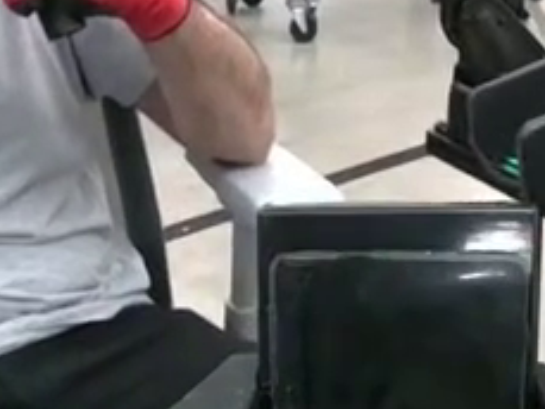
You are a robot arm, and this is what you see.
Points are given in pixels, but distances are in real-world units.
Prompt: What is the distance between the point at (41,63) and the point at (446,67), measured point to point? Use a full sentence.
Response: Taking depth into account, the point at (41,63) and the point at (446,67) are 252.0 cm apart.

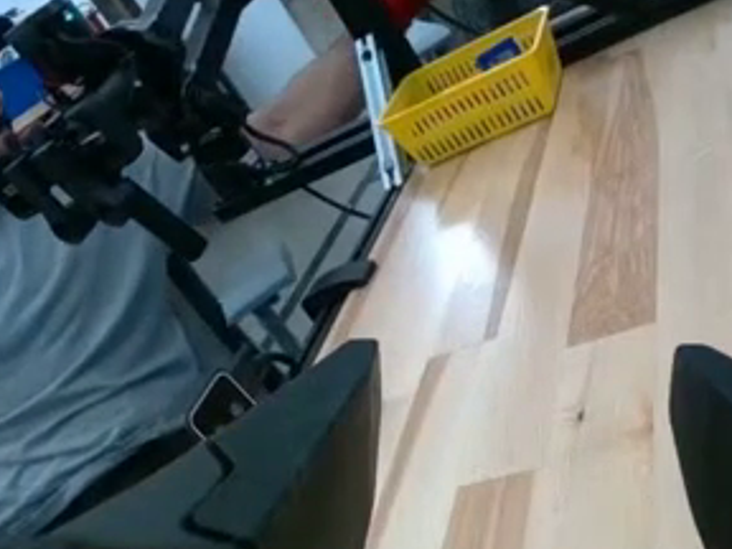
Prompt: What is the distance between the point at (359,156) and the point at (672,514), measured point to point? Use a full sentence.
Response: Taking depth into account, the point at (359,156) and the point at (672,514) are 60.6 cm apart.

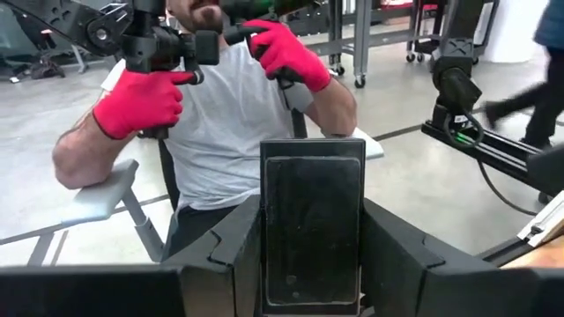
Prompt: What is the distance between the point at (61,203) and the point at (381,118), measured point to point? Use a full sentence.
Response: Taking depth into account, the point at (61,203) and the point at (381,118) are 243.7 cm apart.

